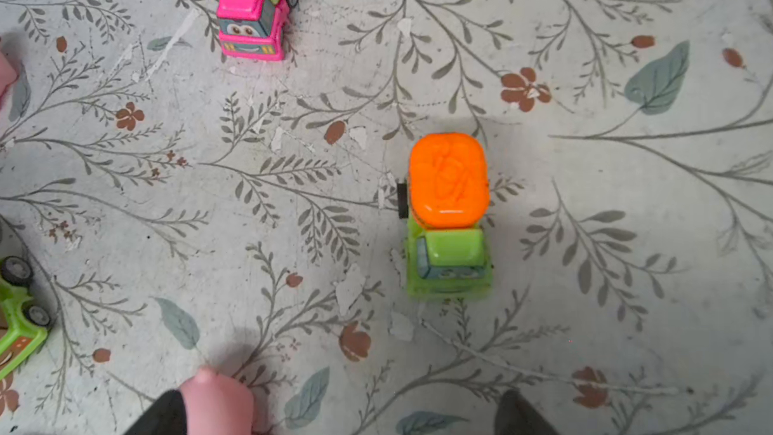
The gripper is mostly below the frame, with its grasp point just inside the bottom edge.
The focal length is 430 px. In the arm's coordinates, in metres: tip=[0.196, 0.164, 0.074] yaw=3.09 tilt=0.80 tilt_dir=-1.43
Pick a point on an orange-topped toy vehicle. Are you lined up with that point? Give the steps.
Orange-topped toy vehicle: pixel (446, 197)
Where the gripper would land, going straight down: (372, 375)
Gap right in the image: about 0.029 m
Gap up in the image: about 0.053 m
Image right, in the arm's axes = (cos(yaw), sin(yaw)) = (cos(3.09), sin(3.09)) = (-0.999, 0.052)
Image up, in the arm's axes = (-sin(yaw), cos(yaw)) = (-0.052, -0.999)
Move = gap right * image right + gap up * image up = 0.029 * (-0.999, 0.052) + 0.053 * (-0.052, -0.999) = (-0.032, -0.051) m
Goal = tip + move = (0.196, 0.164) + (-0.032, -0.051) = (0.164, 0.113) m
Distance to move = sqrt((-0.032)^2 + (-0.051)^2) = 0.060 m
Lined up (within 0.02 m)? 0.060 >= 0.02, so no
